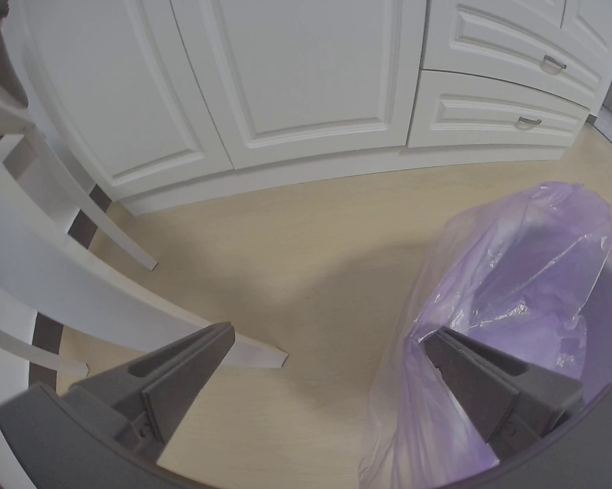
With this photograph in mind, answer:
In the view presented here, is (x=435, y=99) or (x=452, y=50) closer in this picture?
(x=452, y=50)

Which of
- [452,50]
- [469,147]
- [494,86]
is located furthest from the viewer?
[469,147]

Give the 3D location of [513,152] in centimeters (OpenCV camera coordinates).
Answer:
(65.4, -27.7, 42.4)

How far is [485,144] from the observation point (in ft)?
1.352

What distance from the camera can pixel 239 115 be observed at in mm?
340

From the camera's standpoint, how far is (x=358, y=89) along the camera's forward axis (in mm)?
311

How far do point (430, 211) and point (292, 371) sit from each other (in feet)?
1.372

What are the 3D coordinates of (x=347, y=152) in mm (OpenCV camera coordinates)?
(92, -210, 438)

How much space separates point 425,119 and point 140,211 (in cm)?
80.1

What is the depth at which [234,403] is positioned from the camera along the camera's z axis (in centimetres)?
27.7

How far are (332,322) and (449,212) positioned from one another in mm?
351

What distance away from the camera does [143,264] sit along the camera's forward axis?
41.7 cm

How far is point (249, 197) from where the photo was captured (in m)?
0.515

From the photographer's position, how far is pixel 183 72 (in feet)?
0.837

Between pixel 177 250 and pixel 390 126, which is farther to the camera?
pixel 177 250

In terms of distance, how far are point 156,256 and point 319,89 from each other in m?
0.518

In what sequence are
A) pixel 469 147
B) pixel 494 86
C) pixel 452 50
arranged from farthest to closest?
1. pixel 469 147
2. pixel 494 86
3. pixel 452 50

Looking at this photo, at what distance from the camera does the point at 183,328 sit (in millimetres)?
108

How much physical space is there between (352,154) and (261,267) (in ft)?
1.045

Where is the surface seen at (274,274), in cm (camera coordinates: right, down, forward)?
(-5.9, 5.6, 39.1)

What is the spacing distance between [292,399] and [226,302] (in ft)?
0.658

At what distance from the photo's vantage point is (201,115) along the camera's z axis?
0.327 meters
